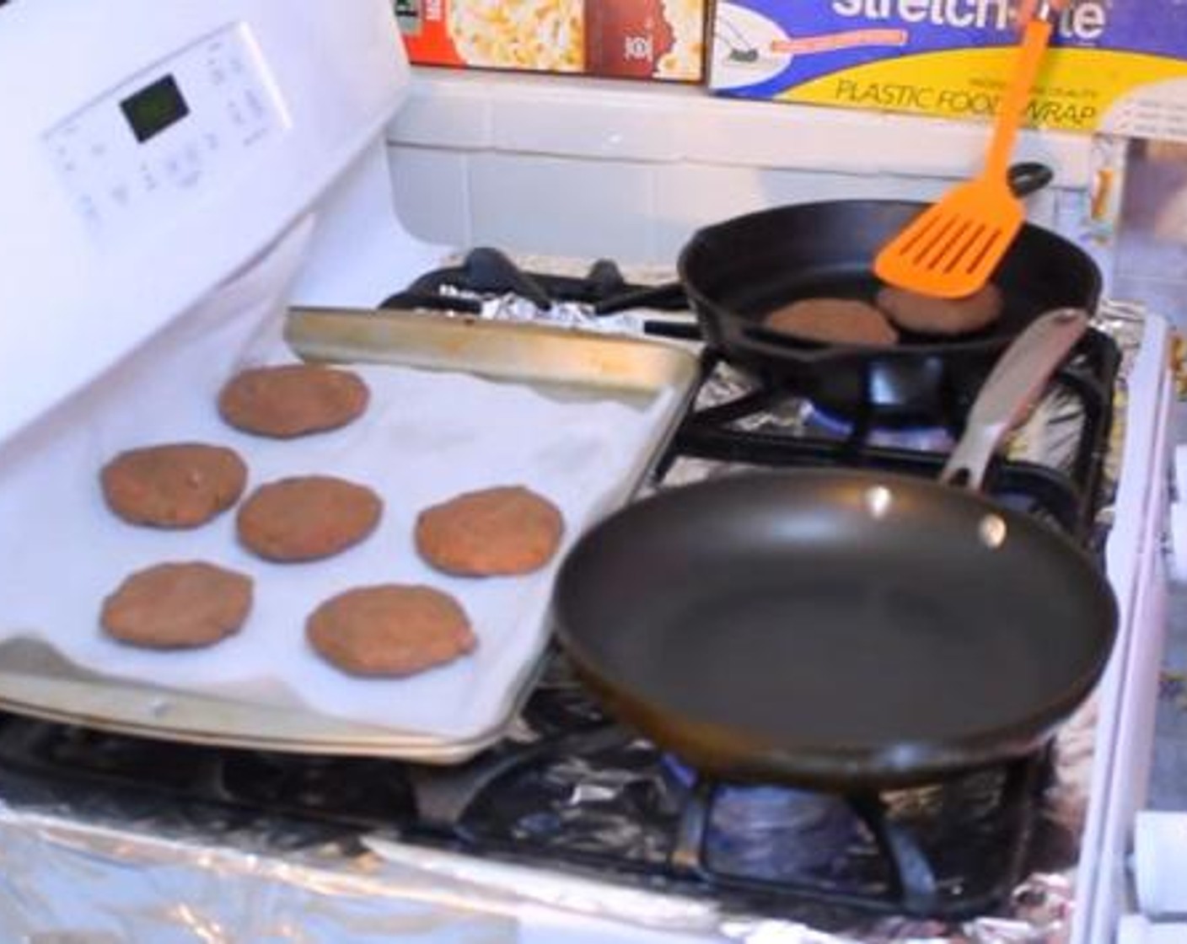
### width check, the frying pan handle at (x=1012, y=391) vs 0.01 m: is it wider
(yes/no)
yes

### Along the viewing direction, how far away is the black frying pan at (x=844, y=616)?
The camera is 1.4 m from the black frying pan at (x=844, y=616).

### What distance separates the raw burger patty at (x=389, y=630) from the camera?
Depth: 1.4 m.

